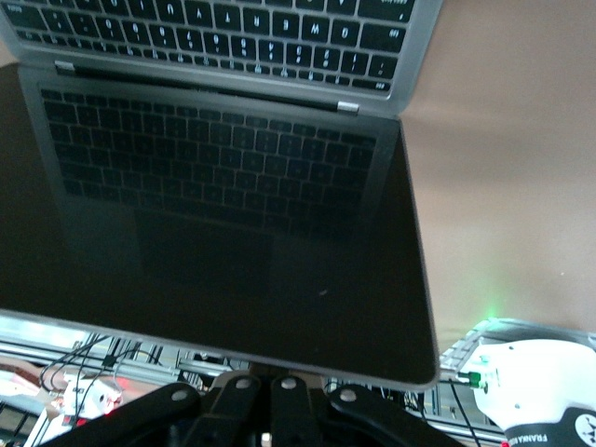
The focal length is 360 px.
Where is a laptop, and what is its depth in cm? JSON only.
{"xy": [220, 139], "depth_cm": 21.8}
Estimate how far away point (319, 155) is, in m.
0.216
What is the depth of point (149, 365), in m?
1.298
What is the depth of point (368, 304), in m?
0.136
